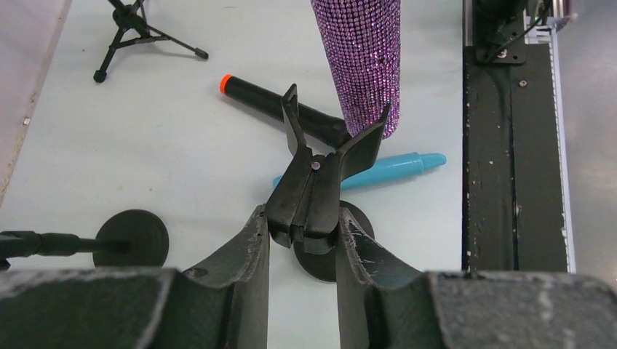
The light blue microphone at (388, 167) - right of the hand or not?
yep

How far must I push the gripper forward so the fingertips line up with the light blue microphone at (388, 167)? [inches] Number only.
7.7

